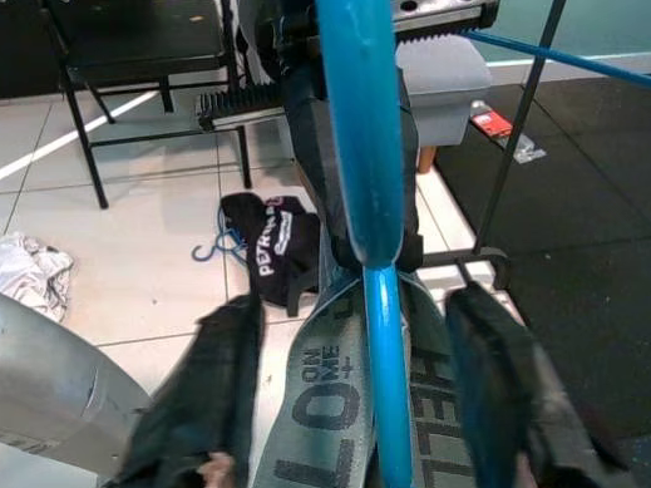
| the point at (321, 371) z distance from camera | 146 millimetres. |
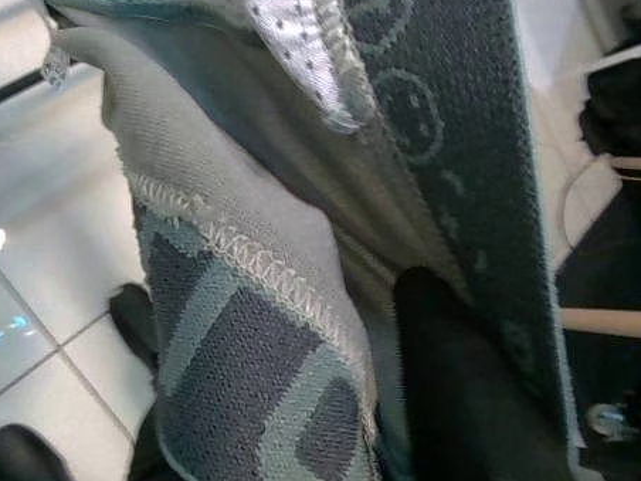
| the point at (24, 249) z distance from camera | 714 millimetres. |
